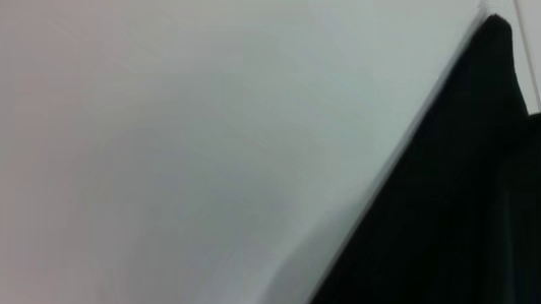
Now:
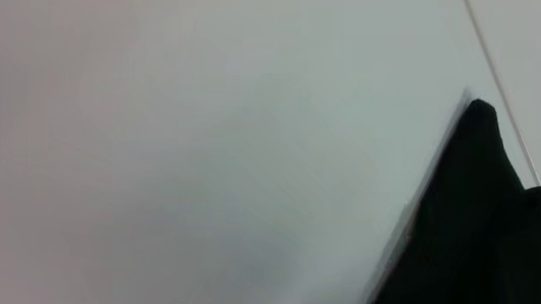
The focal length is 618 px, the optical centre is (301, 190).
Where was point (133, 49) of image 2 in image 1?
out of view
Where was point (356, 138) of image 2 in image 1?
[369, 37]
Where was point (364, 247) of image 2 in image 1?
[367, 152]
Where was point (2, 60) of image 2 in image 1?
out of view
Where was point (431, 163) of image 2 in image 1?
[441, 75]
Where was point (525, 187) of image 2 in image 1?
[529, 112]
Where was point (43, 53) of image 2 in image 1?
out of view
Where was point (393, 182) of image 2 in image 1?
[401, 89]
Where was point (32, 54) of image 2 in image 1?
out of view
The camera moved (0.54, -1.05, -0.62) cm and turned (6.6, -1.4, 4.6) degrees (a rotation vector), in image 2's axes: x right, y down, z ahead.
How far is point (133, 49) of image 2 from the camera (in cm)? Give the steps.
Same point in image 1: out of view, so can't triangulate
Depth by eye ≈ 15.0 cm
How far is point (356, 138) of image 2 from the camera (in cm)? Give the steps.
Same point in image 1: (369, 37)
Lens distortion: small
Without the rotation = (369, 37) rotated by (-6.6, 1.4, -4.6) degrees = (373, 105)
Parallax in y = 105 - 138 = -33 px
Pixels from centre = 105 - 190 = -85 px
Depth = (focal length · move down - pixels from centre · move ahead) / parallax = (618 · (-1.05) - (-85) · (-0.62)) / (-33) = (-648.9 - 52.7) / (-33) = -701.6 / (-33) = 21.3 cm
